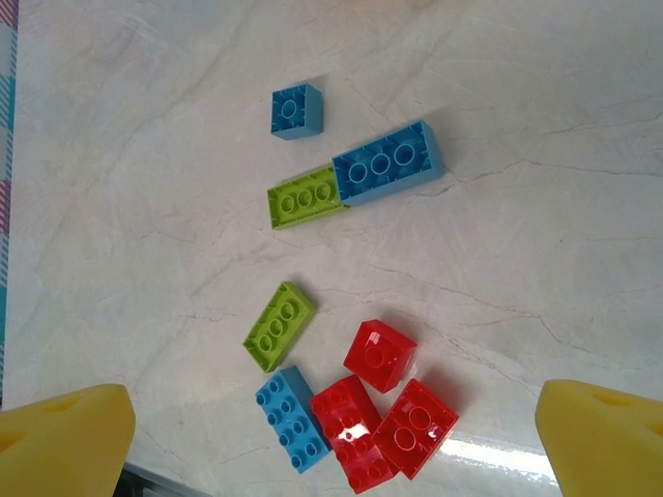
measured distance the longer blue brick near (388, 165) to the lime bar near (306, 198) (cm)	7
the longer blue brick near (388, 165) depth value (cm)	25
lens-to-small blue square brick near (297, 110) distance (cm)	29
the spot at (599, 202)–the small blue square brick near (297, 110) distance (cm)	19
sensor-to-spot at (256, 366) distance (cm)	32
front-most of the lime bar near (306, 198), the spot at (625, 257)	spot at (625, 257)
camera depth of the spot at (166, 93) (cm)	41
the spot at (78, 20) depth estimate (cm)	52
